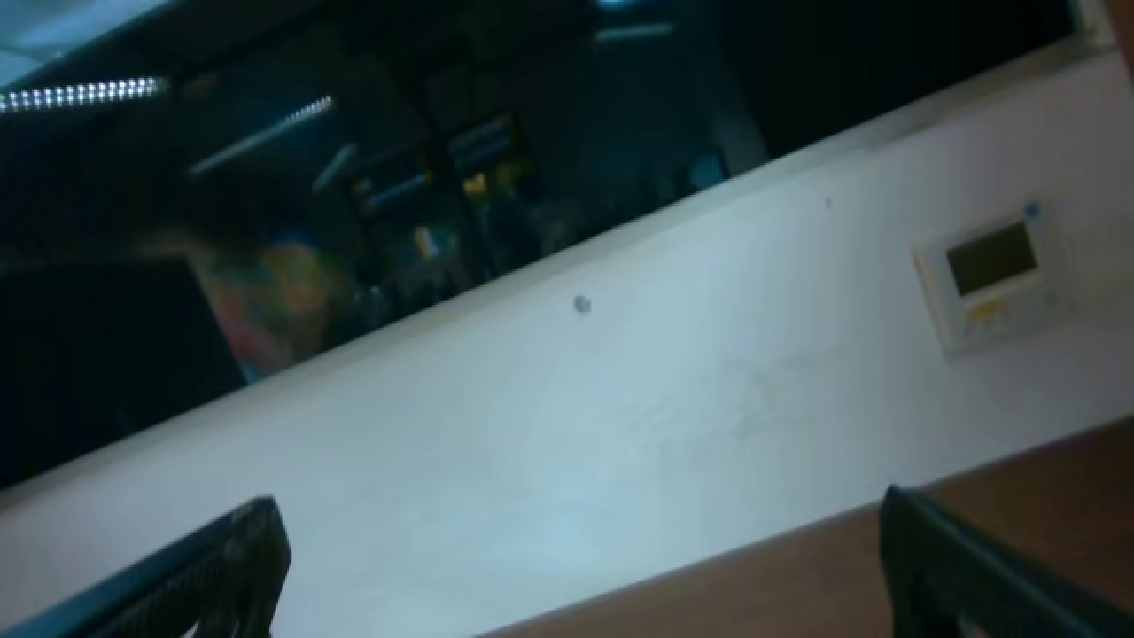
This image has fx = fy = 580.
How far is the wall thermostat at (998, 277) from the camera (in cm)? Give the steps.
True size ≈ 13.7 cm
Opposite edges: (927, 301), (1061, 257)
Size in the image = √((1061 − 927)² + (301 − 257)²) = 141 px
Depth = focal length × true size / size in the image = 580 × 13.7 / 141 = 56.4 cm
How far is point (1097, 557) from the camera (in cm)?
46.8
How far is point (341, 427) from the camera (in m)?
0.669
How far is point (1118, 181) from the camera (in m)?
0.568
